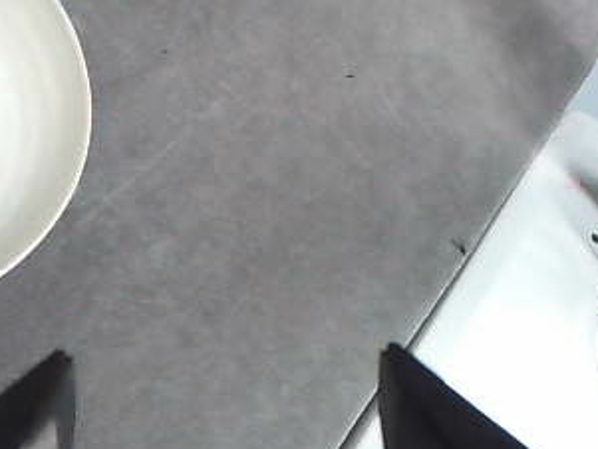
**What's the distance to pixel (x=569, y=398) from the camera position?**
About 47.0 centimetres from the camera.

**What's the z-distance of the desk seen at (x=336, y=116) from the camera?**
I'd say 46.3 centimetres.

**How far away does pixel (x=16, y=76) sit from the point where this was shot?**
That's 35.6 centimetres.

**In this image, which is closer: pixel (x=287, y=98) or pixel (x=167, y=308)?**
Pixel (x=167, y=308) sits closer.

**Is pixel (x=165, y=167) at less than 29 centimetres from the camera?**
no

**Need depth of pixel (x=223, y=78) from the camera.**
Around 43.3 centimetres.

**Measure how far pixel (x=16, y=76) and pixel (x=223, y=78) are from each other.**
I'd say 11.0 centimetres.

